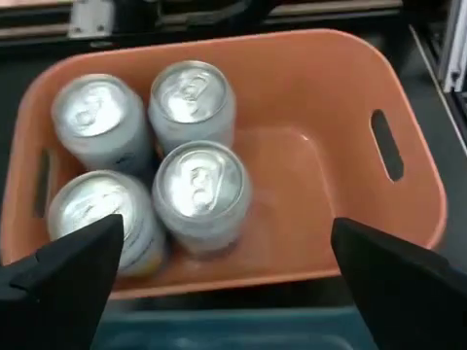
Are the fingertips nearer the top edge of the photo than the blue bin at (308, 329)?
Yes.

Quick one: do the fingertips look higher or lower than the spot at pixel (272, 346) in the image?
The fingertips are higher in the image.

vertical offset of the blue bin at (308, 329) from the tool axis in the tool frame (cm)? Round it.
It's 15 centimeters down in the gripper's frame.

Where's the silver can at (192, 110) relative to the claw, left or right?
For the silver can at (192, 110), it's left.

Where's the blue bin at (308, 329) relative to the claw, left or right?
For the blue bin at (308, 329), it's right.

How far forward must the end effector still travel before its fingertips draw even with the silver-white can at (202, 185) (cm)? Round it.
Roughly 9 centimeters ahead of the tips.

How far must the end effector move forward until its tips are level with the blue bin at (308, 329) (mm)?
107 millimeters or so.

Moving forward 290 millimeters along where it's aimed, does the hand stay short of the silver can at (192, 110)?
No

